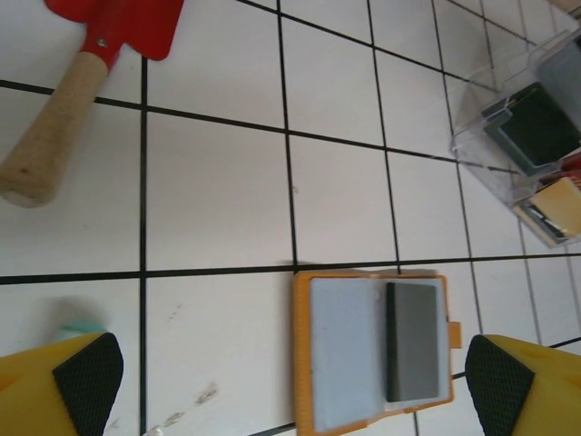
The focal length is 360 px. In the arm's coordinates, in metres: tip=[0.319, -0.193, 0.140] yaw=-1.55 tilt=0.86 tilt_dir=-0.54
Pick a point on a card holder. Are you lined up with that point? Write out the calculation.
Card holder: at (303, 345)
Where the gripper would land if it went straight down: (171, 327)
Gap right in the image: about 0.079 m
Gap up in the image: about -0.012 m
Image right, in the arm's axes = (cos(yaw), sin(yaw)) = (cos(-1.55), sin(-1.55)) = (0.021, -1.000)
Image up, in the arm's axes = (-sin(yaw), cos(yaw)) = (1.000, 0.021)
Move = gap right * image right + gap up * image up = 0.079 * (0.021, -1.000) + (-0.012) * (1.000, 0.021) = (-0.010, -0.079) m
New position = tip + move = (0.319, -0.193) + (-0.010, -0.079) = (0.309, -0.272) m
Length of the move = sqrt((-0.010)^2 + (-0.079)^2) = 0.080 m
Lined up (within 0.02 m)? 0.080 >= 0.02, so no
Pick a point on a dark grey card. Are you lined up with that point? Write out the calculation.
Dark grey card: at (415, 340)
Where the gripper would land if it went straight down: (171, 327)
Gap right in the image: about 0.180 m
Gap up in the image: about -0.013 m
Image right, in the arm's axes = (cos(yaw), sin(yaw)) = (cos(-1.55), sin(-1.55)) = (0.021, -1.000)
Image up, in the arm's axes = (-sin(yaw), cos(yaw)) = (1.000, 0.021)
Move = gap right * image right + gap up * image up = 0.180 * (0.021, -1.000) + (-0.013) * (1.000, 0.021) = (-0.009, -0.180) m
New position = tip + move = (0.319, -0.193) + (-0.009, -0.180) = (0.310, -0.373) m
Length of the move = sqrt((-0.009)^2 + (-0.180)^2) = 0.180 m
Lined up (within 0.02 m)? 0.180 >= 0.02, so no
